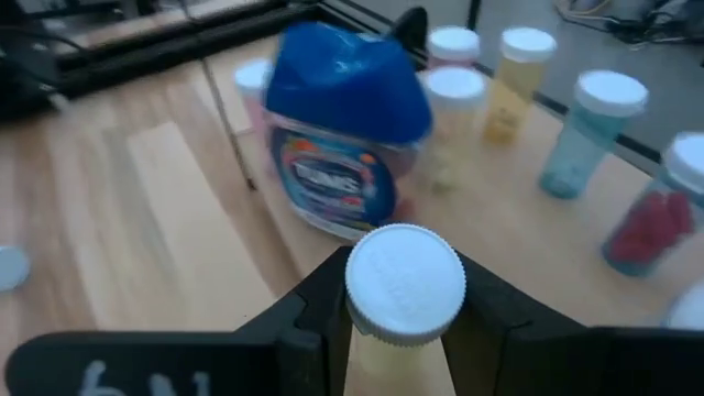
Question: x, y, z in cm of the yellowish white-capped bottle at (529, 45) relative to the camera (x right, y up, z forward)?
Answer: (9.0, 8.1, 18.5)

